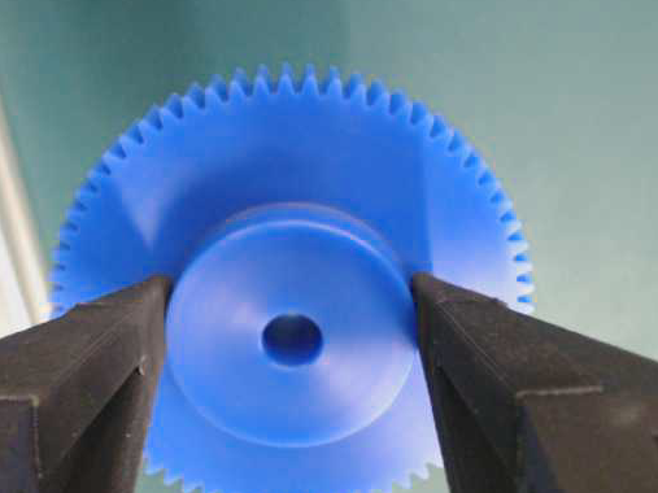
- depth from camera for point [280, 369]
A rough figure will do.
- 6 inches
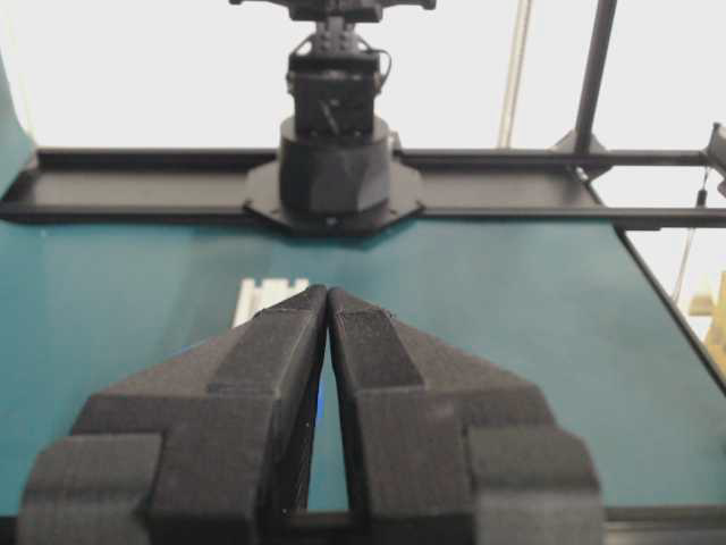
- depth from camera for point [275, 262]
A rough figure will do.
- 29 inches
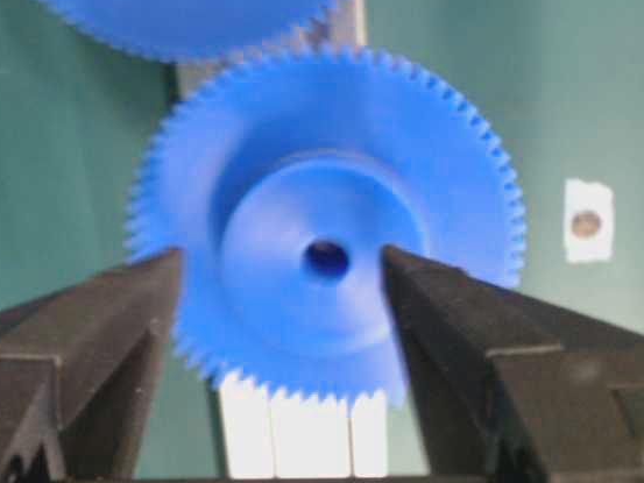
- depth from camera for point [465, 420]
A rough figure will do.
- 5 inches
